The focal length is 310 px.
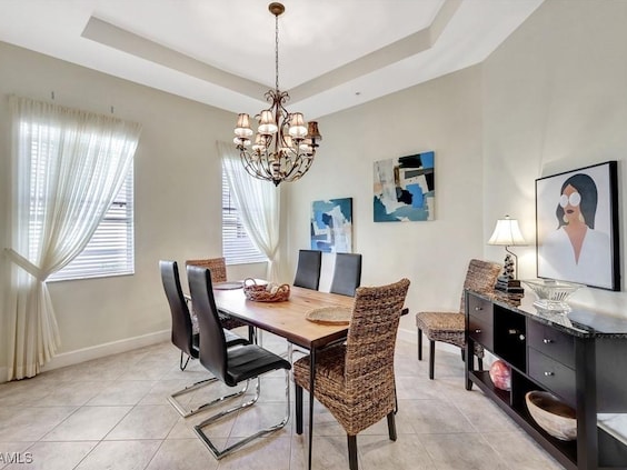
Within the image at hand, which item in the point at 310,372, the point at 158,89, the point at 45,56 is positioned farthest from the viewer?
the point at 158,89

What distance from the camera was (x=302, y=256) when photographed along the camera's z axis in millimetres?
3642

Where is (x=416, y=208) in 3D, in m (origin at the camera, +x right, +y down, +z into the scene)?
(1.20, -0.31, 3.65)

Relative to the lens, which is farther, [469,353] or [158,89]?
[158,89]

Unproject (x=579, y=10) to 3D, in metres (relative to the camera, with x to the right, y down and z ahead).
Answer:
(1.84, -1.55, 2.16)

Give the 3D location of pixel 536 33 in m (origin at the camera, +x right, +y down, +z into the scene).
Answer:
(1.81, -1.63, 2.54)

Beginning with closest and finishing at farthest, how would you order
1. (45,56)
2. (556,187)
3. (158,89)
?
1. (556,187)
2. (45,56)
3. (158,89)

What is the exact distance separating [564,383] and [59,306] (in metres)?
4.06

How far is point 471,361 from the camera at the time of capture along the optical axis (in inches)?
106

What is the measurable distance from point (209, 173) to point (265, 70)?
58.3 inches

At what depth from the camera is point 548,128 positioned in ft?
8.03

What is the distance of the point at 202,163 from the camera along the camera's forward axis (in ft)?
13.5

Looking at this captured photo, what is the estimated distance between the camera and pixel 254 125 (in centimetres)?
469

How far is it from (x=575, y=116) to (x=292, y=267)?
3960 millimetres

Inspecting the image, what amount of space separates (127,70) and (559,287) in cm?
421

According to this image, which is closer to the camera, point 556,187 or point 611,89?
point 611,89

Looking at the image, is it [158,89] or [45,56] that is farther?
[158,89]

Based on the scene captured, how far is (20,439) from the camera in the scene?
2008 mm

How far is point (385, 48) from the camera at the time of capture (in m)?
3.23

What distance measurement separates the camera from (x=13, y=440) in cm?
200

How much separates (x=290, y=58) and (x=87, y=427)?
12.2ft

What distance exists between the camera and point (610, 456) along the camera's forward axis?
1687 millimetres

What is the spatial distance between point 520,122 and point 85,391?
438 cm
